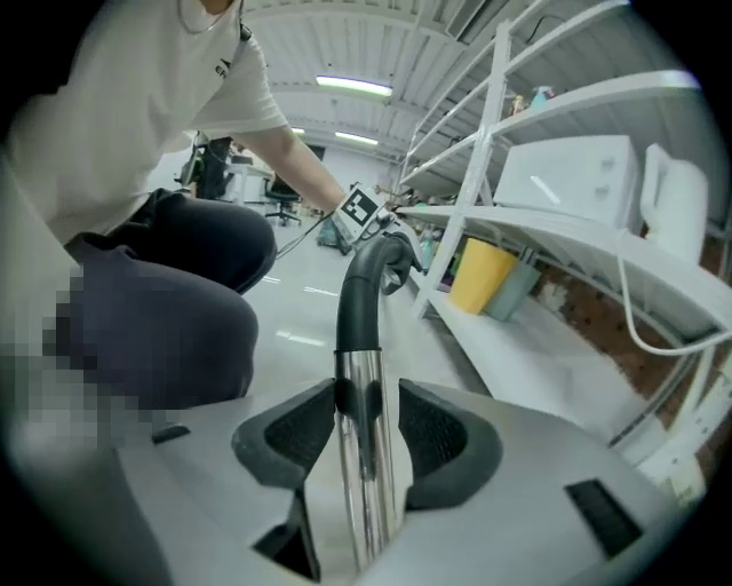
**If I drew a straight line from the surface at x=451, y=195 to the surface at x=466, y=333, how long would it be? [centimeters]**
219.4

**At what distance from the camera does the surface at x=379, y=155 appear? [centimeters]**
516.6

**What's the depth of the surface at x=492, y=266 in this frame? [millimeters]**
578

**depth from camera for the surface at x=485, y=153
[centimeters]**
54.5

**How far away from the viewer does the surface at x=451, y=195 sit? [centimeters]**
196.2

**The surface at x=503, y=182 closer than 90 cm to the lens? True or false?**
True

